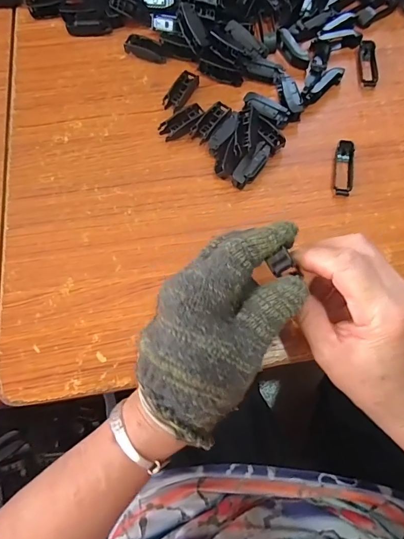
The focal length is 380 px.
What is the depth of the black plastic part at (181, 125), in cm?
38.1
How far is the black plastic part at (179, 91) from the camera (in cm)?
39.3
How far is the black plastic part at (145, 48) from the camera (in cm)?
40.9
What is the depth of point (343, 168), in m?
0.357
